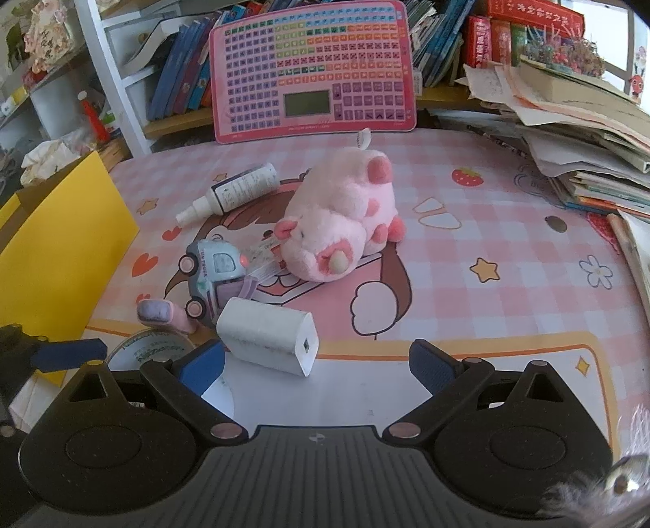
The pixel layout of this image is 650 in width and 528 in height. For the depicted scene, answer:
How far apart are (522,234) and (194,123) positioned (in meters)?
0.553

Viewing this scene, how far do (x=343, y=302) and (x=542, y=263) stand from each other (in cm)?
17.9

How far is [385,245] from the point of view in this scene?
235 millimetres

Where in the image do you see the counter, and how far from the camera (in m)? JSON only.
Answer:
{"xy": [508, 252], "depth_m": 0.225}

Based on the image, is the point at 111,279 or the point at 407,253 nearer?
the point at 407,253

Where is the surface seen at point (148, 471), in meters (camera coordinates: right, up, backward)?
(-0.030, -0.036, -0.040)

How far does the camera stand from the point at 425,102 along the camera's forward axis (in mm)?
385

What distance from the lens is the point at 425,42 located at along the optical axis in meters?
0.367

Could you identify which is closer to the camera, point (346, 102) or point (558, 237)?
point (558, 237)

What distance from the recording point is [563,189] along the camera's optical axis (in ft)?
0.818

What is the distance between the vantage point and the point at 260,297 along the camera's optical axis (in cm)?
23.4

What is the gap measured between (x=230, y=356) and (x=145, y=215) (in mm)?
262

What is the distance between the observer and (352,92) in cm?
38.5

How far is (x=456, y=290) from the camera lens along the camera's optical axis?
0.689 feet

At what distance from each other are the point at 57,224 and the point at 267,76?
1.188ft

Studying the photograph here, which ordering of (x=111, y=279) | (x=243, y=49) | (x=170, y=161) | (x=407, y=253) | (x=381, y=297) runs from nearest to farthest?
(x=381, y=297)
(x=407, y=253)
(x=111, y=279)
(x=243, y=49)
(x=170, y=161)

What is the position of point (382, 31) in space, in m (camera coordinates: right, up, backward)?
(0.099, 0.348, -0.331)

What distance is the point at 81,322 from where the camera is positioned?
23.3 cm
